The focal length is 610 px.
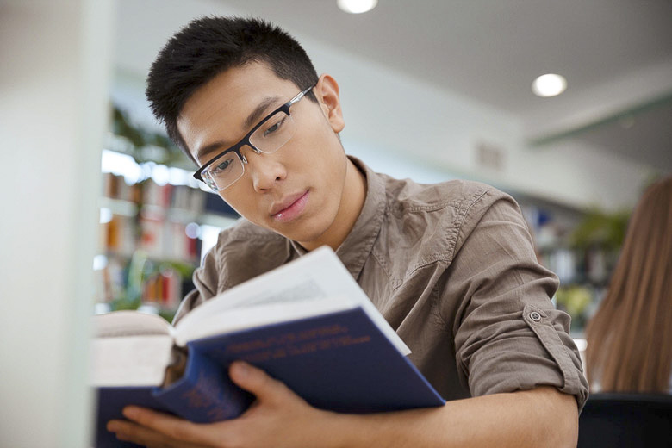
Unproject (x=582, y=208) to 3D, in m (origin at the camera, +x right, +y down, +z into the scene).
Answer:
(2.55, -0.16, 6.27)

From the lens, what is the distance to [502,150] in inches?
217

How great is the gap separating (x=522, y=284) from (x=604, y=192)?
6181mm

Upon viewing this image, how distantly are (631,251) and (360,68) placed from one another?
3.26 metres

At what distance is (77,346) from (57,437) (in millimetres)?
53

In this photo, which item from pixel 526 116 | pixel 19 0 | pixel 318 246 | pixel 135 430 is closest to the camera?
pixel 19 0

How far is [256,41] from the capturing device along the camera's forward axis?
1080mm

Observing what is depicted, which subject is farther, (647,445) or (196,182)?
(196,182)

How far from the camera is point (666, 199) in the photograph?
64.9 inches

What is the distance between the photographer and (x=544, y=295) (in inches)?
31.5

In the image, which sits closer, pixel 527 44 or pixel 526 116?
pixel 527 44

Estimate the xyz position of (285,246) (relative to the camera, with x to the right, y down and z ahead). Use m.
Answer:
(-0.11, 0.05, 1.27)

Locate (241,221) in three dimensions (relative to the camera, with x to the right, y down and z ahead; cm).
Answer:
(-21, 0, 135)

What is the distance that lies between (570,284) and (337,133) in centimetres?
534

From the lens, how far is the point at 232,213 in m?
4.37

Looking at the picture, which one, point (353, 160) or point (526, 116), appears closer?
point (353, 160)

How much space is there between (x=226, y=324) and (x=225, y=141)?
585 mm

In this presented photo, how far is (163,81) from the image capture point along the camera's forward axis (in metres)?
1.08

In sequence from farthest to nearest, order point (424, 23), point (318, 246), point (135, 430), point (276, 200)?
point (424, 23) → point (318, 246) → point (276, 200) → point (135, 430)

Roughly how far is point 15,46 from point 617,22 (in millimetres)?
4393

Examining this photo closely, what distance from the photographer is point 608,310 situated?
5.65ft

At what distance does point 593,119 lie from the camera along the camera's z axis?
201 inches

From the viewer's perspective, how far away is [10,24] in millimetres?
442
